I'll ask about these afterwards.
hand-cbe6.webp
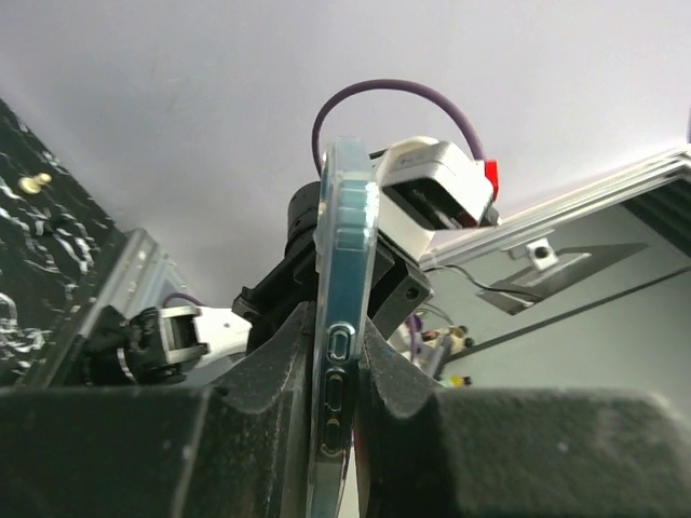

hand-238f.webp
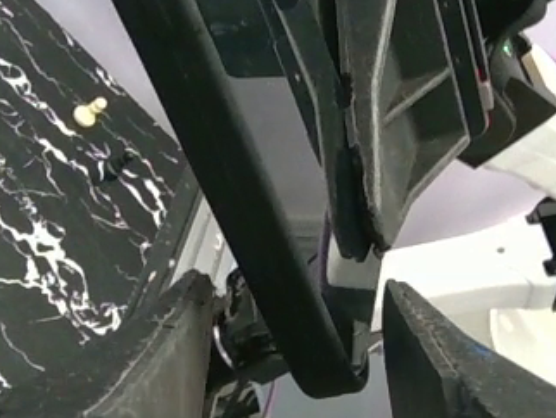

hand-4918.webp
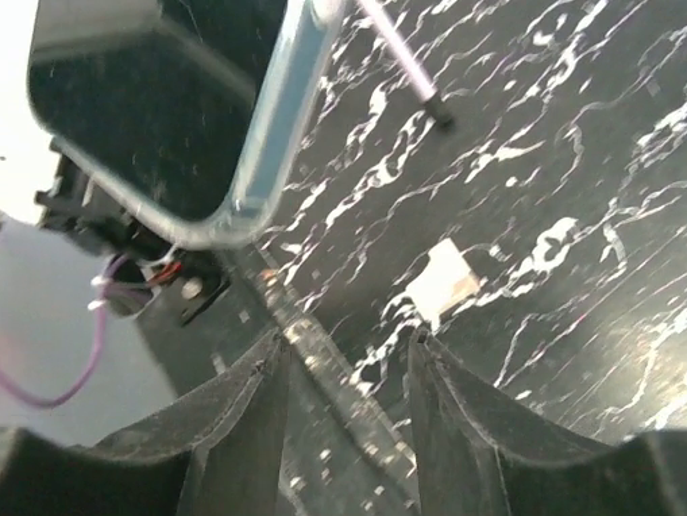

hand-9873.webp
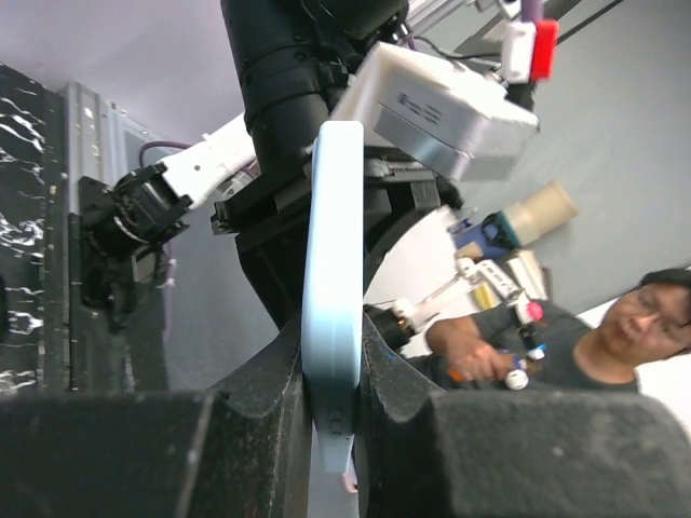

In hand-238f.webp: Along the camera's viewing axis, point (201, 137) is 11.1 cm out.
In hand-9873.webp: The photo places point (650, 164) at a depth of 225.9 cm.
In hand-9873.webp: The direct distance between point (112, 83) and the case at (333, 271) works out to 74.8 cm.
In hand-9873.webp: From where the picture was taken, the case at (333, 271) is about 8.8 cm away.
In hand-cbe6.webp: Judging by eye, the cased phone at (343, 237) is 8.6 cm from the camera.
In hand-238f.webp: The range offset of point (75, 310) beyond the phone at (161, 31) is 44.3 cm.
